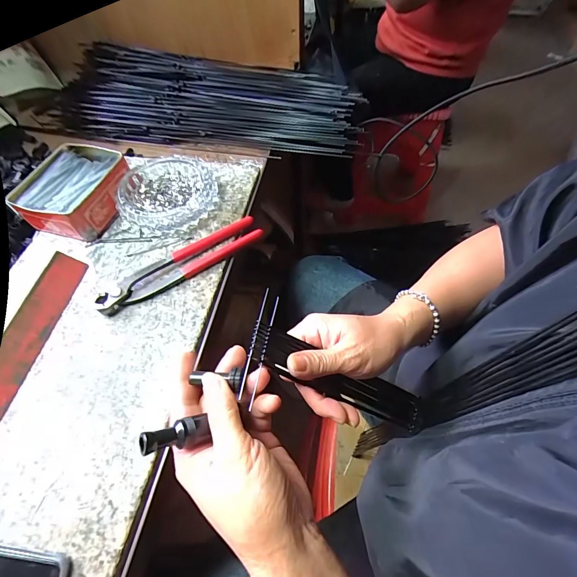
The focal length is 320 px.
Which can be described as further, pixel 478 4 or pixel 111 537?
pixel 478 4

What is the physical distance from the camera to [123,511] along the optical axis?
25.4cm

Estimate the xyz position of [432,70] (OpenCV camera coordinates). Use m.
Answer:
(0.432, -0.653, 0.966)

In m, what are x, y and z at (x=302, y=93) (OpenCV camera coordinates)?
(0.025, -0.341, 0.563)

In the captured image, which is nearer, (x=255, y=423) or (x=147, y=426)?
(x=255, y=423)

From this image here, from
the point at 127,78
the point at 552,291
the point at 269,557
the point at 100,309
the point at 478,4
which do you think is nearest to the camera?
the point at 269,557

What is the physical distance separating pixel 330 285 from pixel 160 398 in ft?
0.99

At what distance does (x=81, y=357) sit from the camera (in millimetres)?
326

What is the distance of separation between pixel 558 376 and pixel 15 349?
450 mm

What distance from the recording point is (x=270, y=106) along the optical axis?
53.4 centimetres

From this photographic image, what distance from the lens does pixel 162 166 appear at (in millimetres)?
451

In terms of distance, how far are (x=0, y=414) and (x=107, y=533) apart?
0.505 feet

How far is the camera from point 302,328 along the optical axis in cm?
26.3

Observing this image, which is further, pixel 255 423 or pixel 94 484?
pixel 94 484

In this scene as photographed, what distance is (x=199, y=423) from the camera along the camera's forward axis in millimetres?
210

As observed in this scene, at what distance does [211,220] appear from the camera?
0.42m

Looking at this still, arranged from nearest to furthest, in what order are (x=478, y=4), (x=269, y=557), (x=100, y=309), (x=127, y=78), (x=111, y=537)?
1. (x=269, y=557)
2. (x=111, y=537)
3. (x=100, y=309)
4. (x=127, y=78)
5. (x=478, y=4)

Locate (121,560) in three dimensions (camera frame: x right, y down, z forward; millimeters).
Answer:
(-124, 203, 240)

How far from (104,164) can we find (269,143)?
243 mm

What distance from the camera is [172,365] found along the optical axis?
31.6 centimetres

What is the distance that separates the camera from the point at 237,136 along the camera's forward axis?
1.745 feet

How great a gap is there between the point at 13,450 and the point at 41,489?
48 millimetres

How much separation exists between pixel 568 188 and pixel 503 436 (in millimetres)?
211
